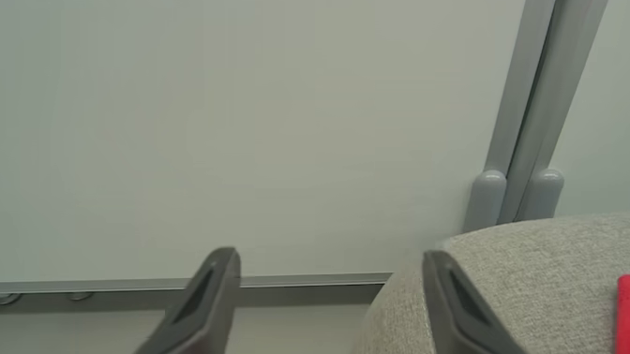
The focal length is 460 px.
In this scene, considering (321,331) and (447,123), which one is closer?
(447,123)

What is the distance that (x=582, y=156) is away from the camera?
531 millimetres

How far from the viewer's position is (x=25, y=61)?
44.8 cm

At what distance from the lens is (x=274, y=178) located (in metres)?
0.526

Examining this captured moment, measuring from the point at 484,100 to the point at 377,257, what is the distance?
0.232 meters

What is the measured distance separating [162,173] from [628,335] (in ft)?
1.499

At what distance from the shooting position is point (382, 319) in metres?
0.266

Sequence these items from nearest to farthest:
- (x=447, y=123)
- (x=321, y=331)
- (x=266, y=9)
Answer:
(x=266, y=9) → (x=447, y=123) → (x=321, y=331)

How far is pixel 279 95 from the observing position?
480 millimetres

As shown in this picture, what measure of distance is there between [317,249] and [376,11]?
288 mm

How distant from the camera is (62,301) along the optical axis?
661 mm

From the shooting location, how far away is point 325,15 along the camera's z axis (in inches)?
17.47

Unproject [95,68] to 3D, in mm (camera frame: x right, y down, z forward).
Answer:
(-214, -105, 455)

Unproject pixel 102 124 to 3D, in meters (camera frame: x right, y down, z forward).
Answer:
(-0.221, -0.054, 0.484)

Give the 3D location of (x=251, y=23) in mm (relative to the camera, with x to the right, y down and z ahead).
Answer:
(-59, -142, 444)

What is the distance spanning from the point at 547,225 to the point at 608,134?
31.5 centimetres

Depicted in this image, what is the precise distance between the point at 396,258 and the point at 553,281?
15.09 inches

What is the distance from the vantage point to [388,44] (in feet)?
1.509

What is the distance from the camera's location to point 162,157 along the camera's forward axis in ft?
1.664

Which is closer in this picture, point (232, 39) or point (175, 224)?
point (232, 39)

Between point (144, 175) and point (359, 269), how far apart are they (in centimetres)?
29.3

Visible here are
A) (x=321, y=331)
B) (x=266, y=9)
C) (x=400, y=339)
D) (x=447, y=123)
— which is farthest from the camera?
(x=321, y=331)
